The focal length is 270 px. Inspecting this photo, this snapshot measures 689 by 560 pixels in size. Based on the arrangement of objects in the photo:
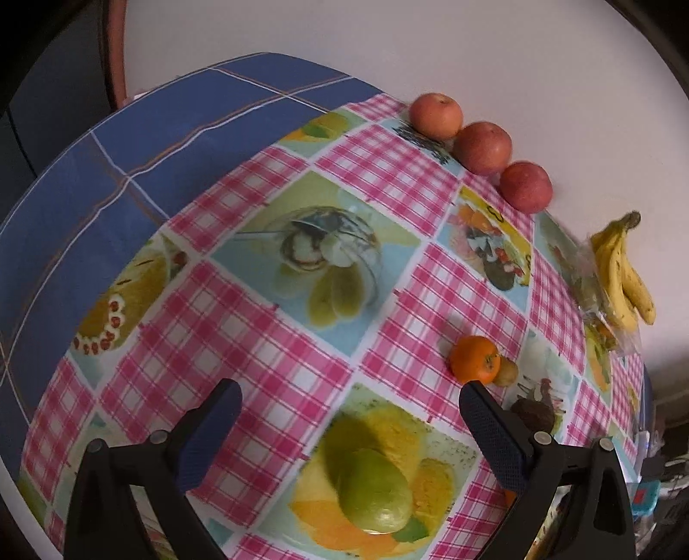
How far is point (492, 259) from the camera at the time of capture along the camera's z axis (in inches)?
8.85

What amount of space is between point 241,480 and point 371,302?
0.141 meters

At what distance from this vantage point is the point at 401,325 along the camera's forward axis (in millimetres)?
179

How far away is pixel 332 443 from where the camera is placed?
13.9cm

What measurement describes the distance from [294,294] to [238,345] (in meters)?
0.048

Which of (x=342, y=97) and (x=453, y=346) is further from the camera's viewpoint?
(x=342, y=97)

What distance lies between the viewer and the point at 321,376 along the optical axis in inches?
5.98

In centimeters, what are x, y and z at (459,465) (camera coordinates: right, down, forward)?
(8.0, 11.7, 15.1)

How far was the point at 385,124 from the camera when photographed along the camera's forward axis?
0.272 m

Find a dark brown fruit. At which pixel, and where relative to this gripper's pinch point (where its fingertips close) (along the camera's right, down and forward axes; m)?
(533, 413), offset (0.146, 0.052, 0.027)

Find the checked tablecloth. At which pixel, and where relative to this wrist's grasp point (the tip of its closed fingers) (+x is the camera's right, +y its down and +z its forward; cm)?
(267, 344), offset (-4.8, -1.0, 2.0)

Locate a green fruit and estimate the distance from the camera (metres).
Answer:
(374,491), 0.105 metres

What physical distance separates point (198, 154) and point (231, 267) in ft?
0.435

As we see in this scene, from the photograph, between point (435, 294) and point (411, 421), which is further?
point (435, 294)

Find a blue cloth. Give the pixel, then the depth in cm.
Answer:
(142, 172), 16.6 cm

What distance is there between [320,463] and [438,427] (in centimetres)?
8.2

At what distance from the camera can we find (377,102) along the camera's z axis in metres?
0.307

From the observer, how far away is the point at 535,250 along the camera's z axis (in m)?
0.269

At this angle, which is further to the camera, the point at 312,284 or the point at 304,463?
the point at 312,284

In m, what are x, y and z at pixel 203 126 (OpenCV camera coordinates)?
(-0.154, -0.188, 0.205)

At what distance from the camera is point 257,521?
0.353 feet

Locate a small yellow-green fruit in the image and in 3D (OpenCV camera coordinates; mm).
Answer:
(506, 371), at (118, 51, 168)
